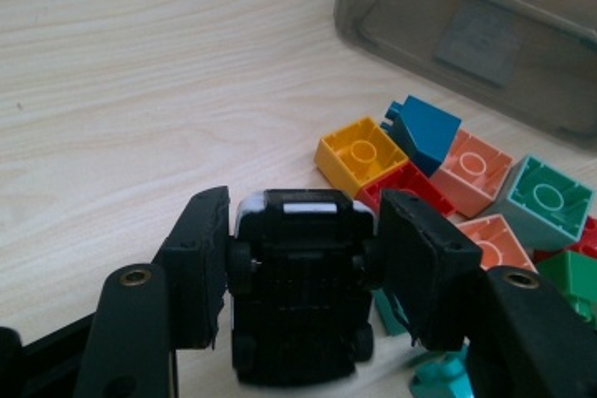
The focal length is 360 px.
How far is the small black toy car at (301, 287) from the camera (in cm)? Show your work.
Real size: about 3.8 cm
Edge pixels: (229, 287), (372, 287)
Size in the image = 372 - 229 = 143 px
Distance = focal length * real size / size in the image = 360 * 3.8 / 143 = 9.6 cm
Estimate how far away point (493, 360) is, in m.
0.067
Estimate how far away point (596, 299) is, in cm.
13.9
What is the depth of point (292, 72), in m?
0.229
